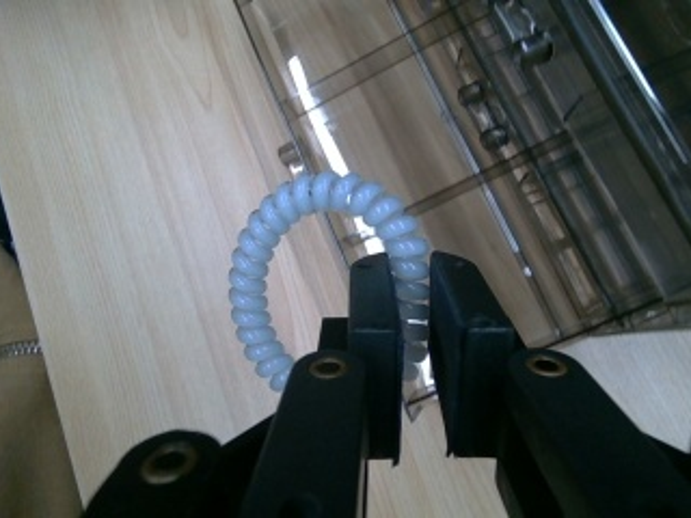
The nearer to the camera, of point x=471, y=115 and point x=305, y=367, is point x=305, y=367.
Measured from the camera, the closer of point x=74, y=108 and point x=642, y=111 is point x=642, y=111.
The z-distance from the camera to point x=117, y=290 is 25 cm.
